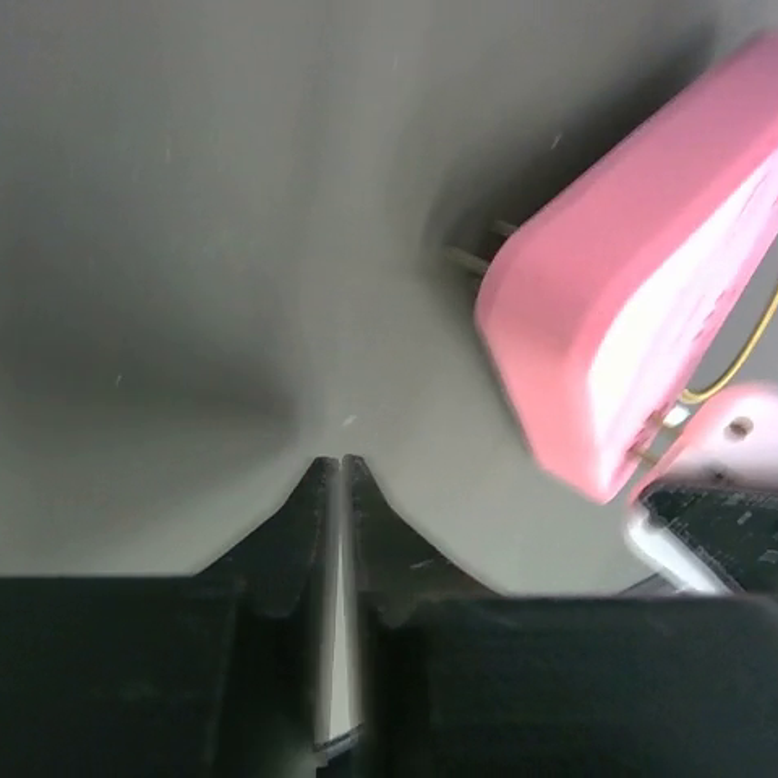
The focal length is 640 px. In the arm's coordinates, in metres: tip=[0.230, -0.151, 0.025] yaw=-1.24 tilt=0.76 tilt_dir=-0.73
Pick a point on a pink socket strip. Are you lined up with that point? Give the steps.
Pink socket strip: at (605, 300)
Where the gripper would land if it went straight down: (302, 445)
Error right in the image ≈ 0.041 m
Error up in the image ≈ 0.042 m
Image right, in the arm's axes = (cos(yaw), sin(yaw)) = (cos(-1.24), sin(-1.24)) = (0.325, -0.946)
Image up, in the arm's axes = (-sin(yaw), cos(yaw)) = (0.946, 0.325)
Move = error right × image right + error up × image up = 0.041 × (0.325, -0.946) + 0.042 × (0.946, 0.325) = (0.053, -0.025) m
New position = tip + move = (0.230, -0.151) + (0.053, -0.025) = (0.283, -0.176) m
Distance to move = √(0.053² + (-0.025)²) = 0.059 m
Lined up (within 0.02 m)? 0.059 ≥ 0.02, so no
